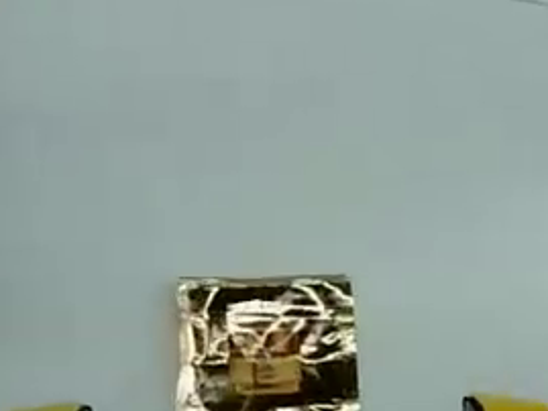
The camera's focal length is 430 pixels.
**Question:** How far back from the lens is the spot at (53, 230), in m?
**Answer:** That's 0.168 m.

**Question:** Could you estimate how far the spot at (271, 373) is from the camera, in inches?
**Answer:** I'd say 5.6 in.

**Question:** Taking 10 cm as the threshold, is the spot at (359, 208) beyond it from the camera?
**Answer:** yes

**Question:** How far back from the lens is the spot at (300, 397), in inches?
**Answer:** I'd say 5.4 in.

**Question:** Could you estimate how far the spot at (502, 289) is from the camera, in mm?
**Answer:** 155 mm, roughly.

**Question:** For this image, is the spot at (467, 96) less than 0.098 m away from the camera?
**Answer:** no

